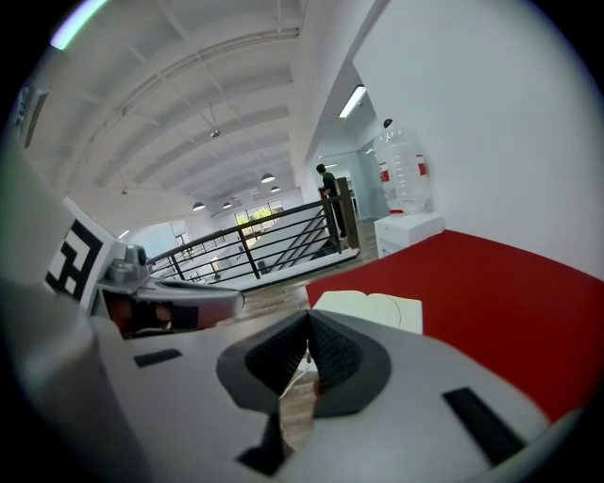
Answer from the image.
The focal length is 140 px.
farther target (the surface at (373,281), the notebook @ (368,307)) = surface at (373,281)
the surface at (372,182) distance to camera (feet) = 13.9
the surface at (191,172) depth value (feet) = 14.4
farthest of the surface at (264,111) and the surface at (397,191) = surface at (264,111)
farther one between the surface at (244,166) and the surface at (274,291) = surface at (244,166)
